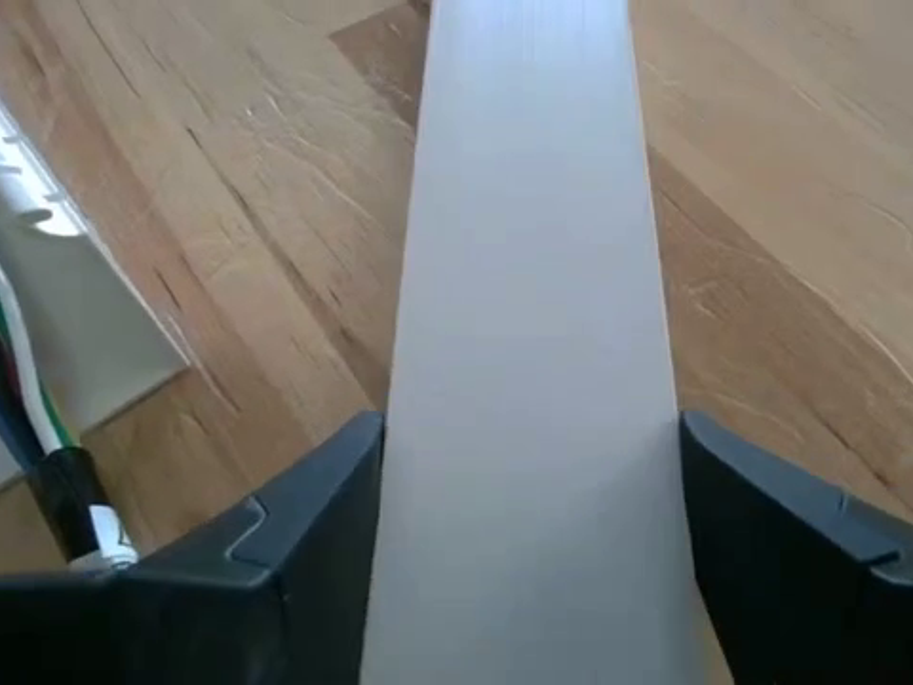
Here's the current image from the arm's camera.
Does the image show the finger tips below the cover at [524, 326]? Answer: Yes.
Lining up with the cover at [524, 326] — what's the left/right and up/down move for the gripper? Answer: Shift it 2 mm to the left and 20 mm up.
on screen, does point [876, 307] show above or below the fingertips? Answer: Point [876, 307] appears above the fingertips in the photo.
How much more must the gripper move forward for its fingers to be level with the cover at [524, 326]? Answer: Roughly 7 mm ahead of the tips.
